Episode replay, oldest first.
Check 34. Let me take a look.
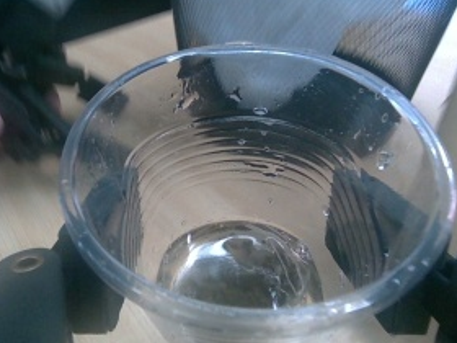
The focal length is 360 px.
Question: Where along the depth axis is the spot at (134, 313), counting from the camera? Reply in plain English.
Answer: Roughly 19.1 centimetres from the viewpoint.

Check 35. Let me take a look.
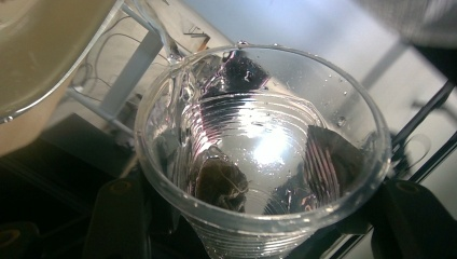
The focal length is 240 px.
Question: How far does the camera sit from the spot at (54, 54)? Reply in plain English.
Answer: The camera is 11.8 centimetres from the spot at (54, 54).

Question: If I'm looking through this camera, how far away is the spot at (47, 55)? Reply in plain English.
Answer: Estimated at 11.7 centimetres.

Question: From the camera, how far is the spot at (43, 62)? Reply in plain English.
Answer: Around 11.6 centimetres.

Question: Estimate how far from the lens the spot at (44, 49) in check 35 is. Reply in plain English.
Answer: Maybe 11.6 centimetres.

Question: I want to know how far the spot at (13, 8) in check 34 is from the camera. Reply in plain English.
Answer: Estimated at 19.0 centimetres.

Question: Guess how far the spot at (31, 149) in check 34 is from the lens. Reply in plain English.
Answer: Somewhere near 21.3 centimetres.

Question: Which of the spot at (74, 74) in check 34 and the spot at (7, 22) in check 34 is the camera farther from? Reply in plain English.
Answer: I think the spot at (74, 74) in check 34.

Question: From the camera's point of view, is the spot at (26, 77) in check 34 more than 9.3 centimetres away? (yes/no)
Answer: Yes.

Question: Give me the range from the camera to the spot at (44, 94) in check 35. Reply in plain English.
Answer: The camera is 11.7 centimetres from the spot at (44, 94) in check 35.

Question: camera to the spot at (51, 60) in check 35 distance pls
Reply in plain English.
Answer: Somewhere near 11.8 centimetres.

